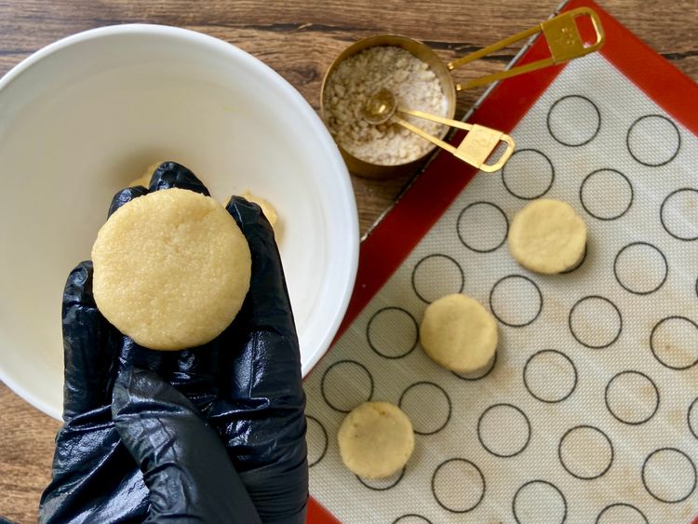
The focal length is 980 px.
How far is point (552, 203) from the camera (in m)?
0.620
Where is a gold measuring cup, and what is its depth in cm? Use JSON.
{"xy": [552, 33], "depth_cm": 57.5}
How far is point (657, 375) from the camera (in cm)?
62.2
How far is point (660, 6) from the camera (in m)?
0.621
